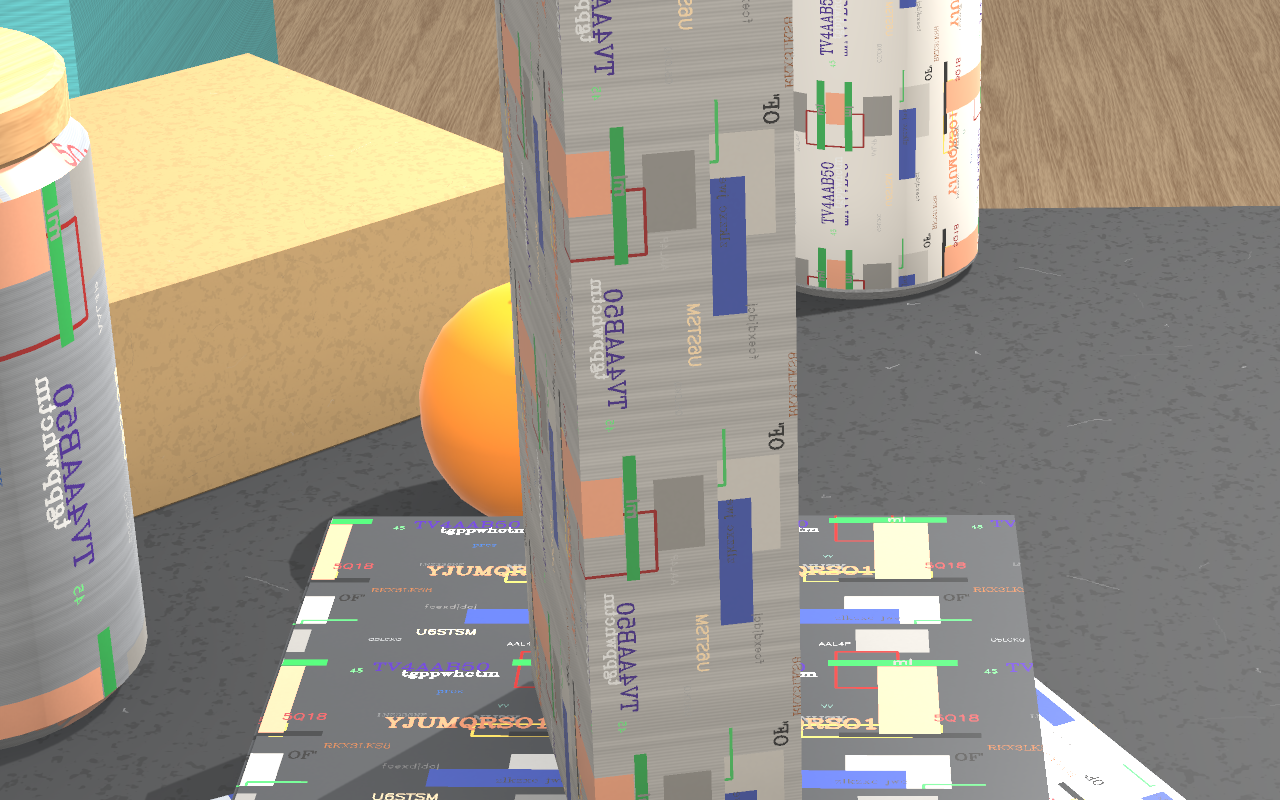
Of the two, the surface at x=670, y=449 and the surface at x=412, y=161, the one nearest the camera is the surface at x=670, y=449.
The camera sees the surface at x=957, y=171 at a depth of ninety centimetres.
Checking the surface at x=47, y=103 against the surface at x=894, y=786, the one with less depth is the surface at x=894, y=786.
